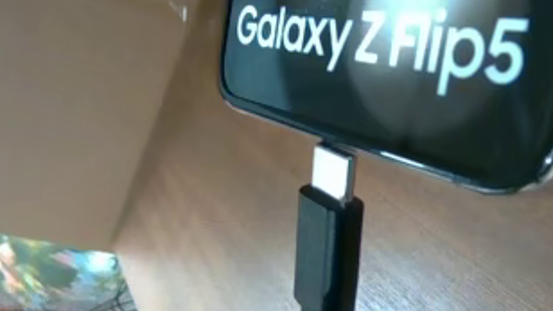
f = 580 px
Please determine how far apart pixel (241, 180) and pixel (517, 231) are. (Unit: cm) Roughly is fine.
around 35 centimetres
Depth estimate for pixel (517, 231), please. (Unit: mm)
around 321 millimetres
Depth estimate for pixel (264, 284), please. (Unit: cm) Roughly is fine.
around 54 centimetres
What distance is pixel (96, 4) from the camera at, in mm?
around 830 millimetres
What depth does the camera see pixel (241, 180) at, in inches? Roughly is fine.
around 25 inches
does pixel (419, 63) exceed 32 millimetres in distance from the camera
yes
